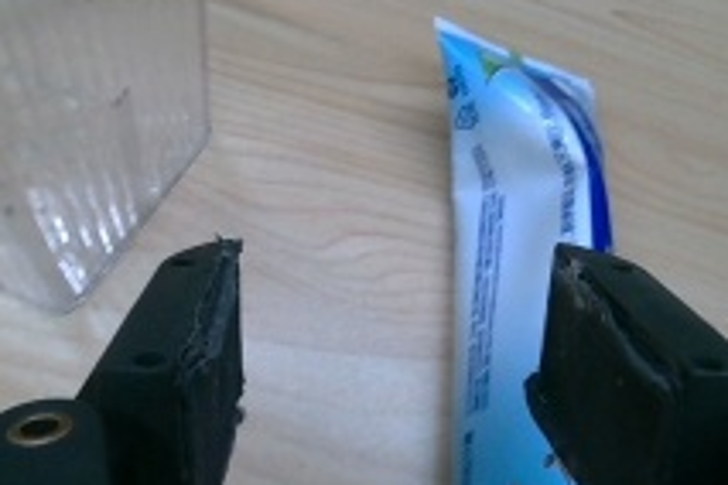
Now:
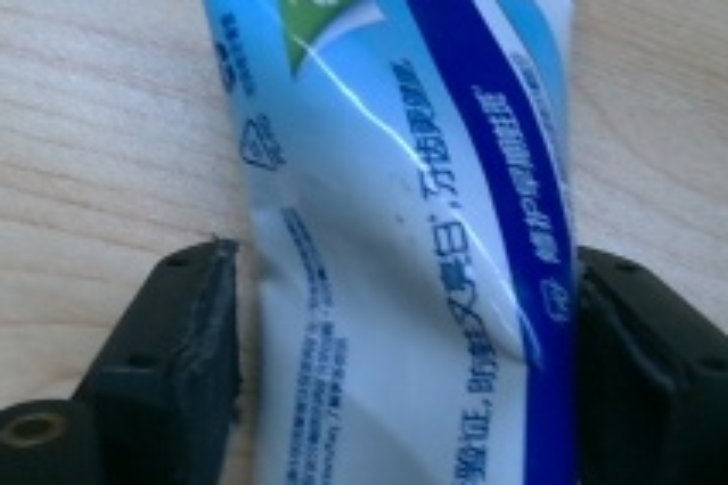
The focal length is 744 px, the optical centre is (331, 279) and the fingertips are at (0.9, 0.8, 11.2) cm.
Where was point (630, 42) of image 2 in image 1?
[625, 121]
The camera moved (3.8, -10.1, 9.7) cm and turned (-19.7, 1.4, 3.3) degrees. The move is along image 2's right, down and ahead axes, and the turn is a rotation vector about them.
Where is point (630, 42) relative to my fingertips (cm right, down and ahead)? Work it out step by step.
Match in image 1: (625, 121)
Lens distortion: small
Corrected for the turn = (625, 121) rotated by (19.7, -1.4, -3.3) degrees = (628, -197)
Parallax in y = -197 - 42 = -239 px
Pixels from centre = -197 - 279 = -476 px
Depth = (focal length * move down - pixels from centre * move ahead) / parallax = (744 * (-10.1) - (-476) * 9.7) / (-239) = (-7514.4 - (-4617.2)) / (-239) = -2897.2 / (-239) = 12.1 cm
Right of the camera = (x - centre x) * depth / focal length = (630 - 331) * 12.1 / 744 = 4.9 cm
Down from the camera = (y - centre y) * depth / focal length = (42 - 279) * 12.1 / 744 = -3.9 cm
From the fingertips = (right, down, depth) - fingertips = (4.9, -3.9, 12.1) - (0.9, 0.8, 11.2) = (4.0, -4.7, 0.9) cm
Between the fingers? no
